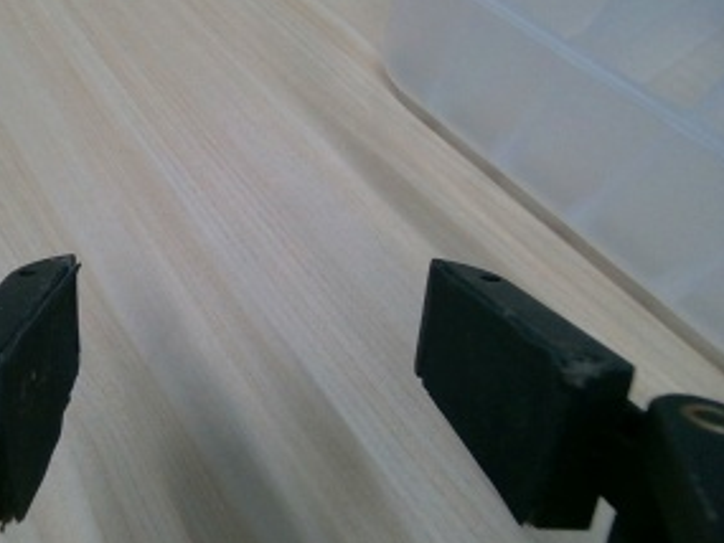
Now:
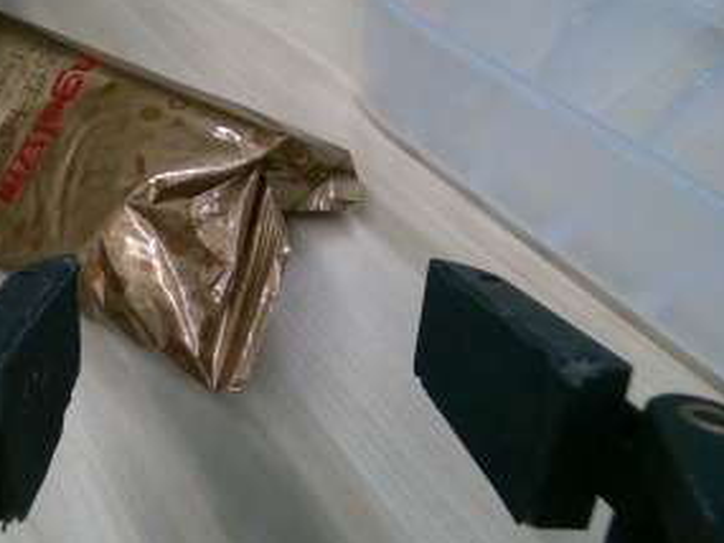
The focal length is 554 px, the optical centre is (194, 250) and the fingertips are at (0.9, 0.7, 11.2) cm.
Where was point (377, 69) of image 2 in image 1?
[404, 32]
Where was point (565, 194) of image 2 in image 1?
[595, 170]
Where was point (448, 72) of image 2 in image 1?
[483, 34]
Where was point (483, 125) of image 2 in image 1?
[515, 94]
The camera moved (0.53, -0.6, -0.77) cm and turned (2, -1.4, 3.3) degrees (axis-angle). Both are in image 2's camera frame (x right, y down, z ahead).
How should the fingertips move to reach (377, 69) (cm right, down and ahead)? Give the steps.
Match in image 1: (404, 32)
Lens distortion: small
Without the rotation = (404, 32) rotated by (-2, 1.4, -3.3) degrees = (404, 40)
Disparity in y = 40 - 69 = -29 px
Pixels from centre = 40 - 250 = -210 px
Depth = (focal length · move down - pixels from centre · move ahead) / disparity = (554 · (-0.6) - (-210) · (-0.77)) / (-29) = (-332.4 - 161.7) / (-29) = -494.1 / (-29) = 17.0 cm
Right of the camera = (x - centre x) · depth / focal length = (377 - 194) · 17.0 / 554 = 5.6 cm
Down from the camera = (y - centre y) · depth / focal length = (69 - 250) · 17.0 / 554 = -5.6 cm
Offset = (right, down, depth) - fingertips = (5.6, -5.6, 17.0) - (0.9, 0.7, 11.2) = (4.7, -6.3, 5.8) cm
Would the fingertips close on that exact spot? no
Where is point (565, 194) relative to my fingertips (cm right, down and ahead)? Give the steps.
Match in image 1: (595, 170)
Lens distortion: small
Without the rotation = (595, 170) rotated by (-2, 1.4, -3.3) degrees = (609, 165)
Disparity in x = 609 - 565 = 44 px
Pixels from centre = 609 - 194 = 415 px
Depth = (focal length · move right - pixels from centre · move ahead) / disparity = (554 · 0.53 - 415 · (-0.77)) / 44 = (293.62 - (-319.55)) / 44 = 613.17 / 44 = 13.9 cm
Right of the camera = (x - centre x) · depth / focal length = (565 - 194) · 13.9 / 554 = 9.3 cm
Down from the camera = (y - centre y) · depth / focal length = (194 - 250) · 13.9 / 554 = -1.4 cm
Offset = (right, down, depth) - fingertips = (9.3, -1.4, 13.9) - (0.9, 0.7, 11.2) = (8.4, -2.1, 2.7) cm
Would the fingertips close on that exact spot? no
